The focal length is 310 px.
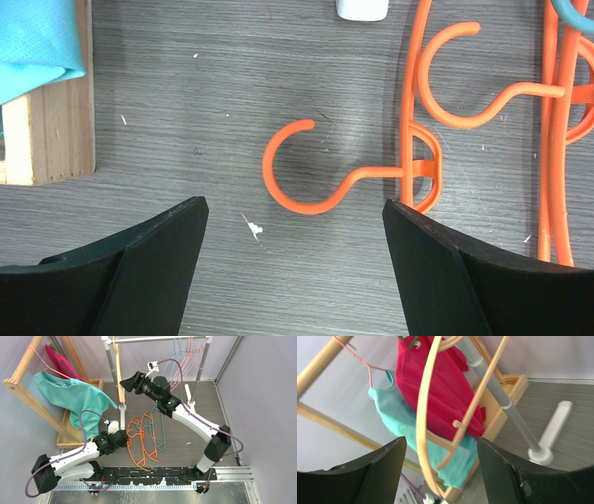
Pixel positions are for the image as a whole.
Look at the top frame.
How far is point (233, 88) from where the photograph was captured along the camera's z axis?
0.209m

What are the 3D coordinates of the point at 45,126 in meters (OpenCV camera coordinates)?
(-0.146, -0.024, 0.176)

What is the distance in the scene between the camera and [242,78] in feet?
0.681

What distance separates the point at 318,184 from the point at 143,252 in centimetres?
13.7

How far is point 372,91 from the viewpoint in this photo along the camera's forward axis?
20.3cm

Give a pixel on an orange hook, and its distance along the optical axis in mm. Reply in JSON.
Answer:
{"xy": [269, 169], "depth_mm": 190}

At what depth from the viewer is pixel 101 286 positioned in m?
0.072

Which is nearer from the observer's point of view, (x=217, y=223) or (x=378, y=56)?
(x=378, y=56)

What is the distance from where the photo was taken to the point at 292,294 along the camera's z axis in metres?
0.225

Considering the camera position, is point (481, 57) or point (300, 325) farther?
point (300, 325)

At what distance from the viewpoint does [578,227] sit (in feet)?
0.669

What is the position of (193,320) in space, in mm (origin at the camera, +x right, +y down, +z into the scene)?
(-80, 118, 233)

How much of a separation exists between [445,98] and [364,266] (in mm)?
128

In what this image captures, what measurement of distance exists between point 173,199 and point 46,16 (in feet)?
0.411

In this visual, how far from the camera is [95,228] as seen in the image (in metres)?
0.228

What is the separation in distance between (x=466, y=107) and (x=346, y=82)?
0.265 ft

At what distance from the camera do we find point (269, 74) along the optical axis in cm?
20.6
